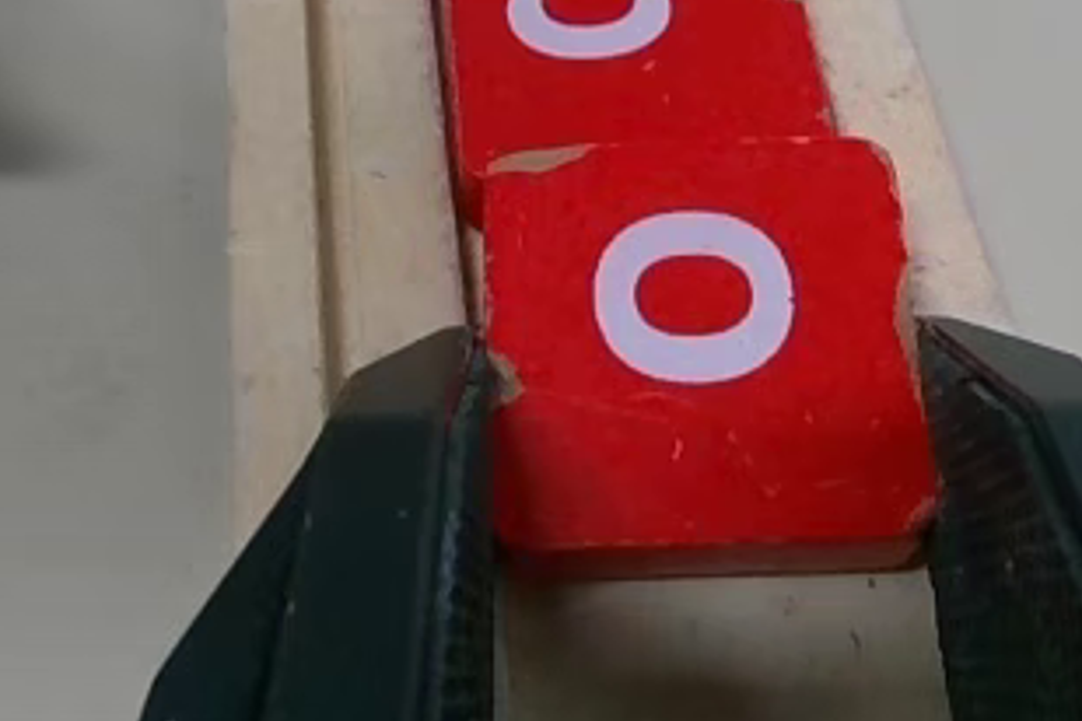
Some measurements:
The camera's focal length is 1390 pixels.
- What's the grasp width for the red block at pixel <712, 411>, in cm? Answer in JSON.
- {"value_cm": 2.8}
